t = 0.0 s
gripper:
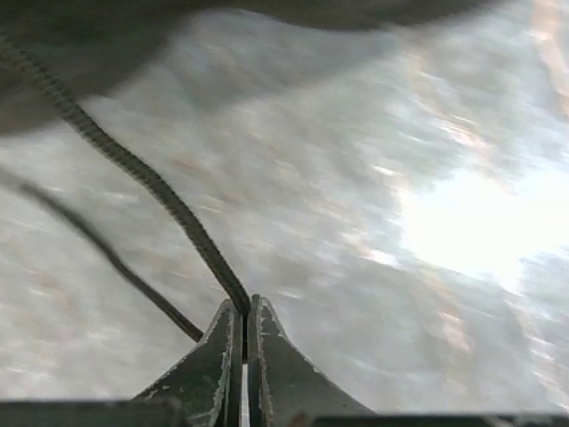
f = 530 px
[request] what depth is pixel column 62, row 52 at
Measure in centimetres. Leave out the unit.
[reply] 16.0
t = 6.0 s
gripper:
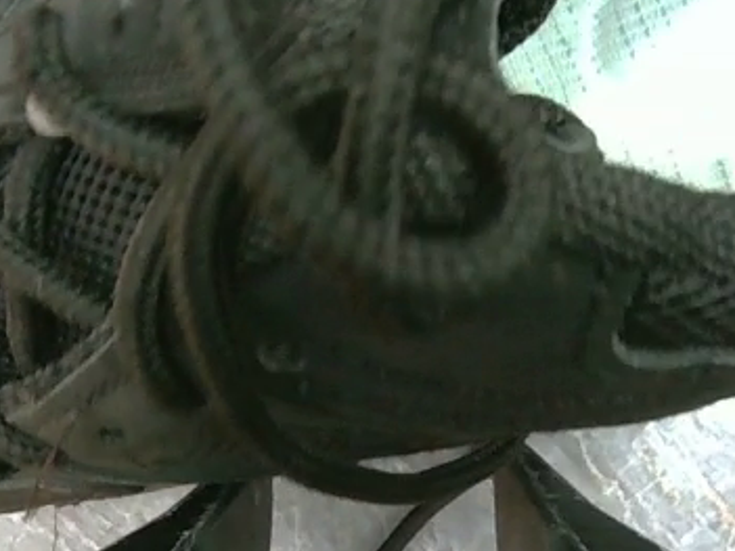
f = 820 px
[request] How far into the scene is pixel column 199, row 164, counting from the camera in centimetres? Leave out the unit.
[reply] 6.7
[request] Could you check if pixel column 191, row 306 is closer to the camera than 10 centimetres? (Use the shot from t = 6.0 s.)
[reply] Yes
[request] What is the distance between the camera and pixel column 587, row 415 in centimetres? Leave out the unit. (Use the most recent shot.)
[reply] 7.3
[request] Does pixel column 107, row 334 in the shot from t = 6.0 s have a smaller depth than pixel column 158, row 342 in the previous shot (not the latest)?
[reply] Yes
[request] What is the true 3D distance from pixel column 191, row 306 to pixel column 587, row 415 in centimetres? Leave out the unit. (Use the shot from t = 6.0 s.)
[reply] 3.6
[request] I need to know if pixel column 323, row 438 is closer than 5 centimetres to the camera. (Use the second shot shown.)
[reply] No
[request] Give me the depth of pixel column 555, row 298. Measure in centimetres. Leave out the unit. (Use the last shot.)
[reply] 6.2
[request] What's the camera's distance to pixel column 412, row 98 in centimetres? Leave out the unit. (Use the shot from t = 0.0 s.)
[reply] 18.6
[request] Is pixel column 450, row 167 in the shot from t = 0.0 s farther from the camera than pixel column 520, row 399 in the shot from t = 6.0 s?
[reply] Yes
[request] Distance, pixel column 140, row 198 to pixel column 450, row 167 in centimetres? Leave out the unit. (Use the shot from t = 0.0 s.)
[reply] 11.7
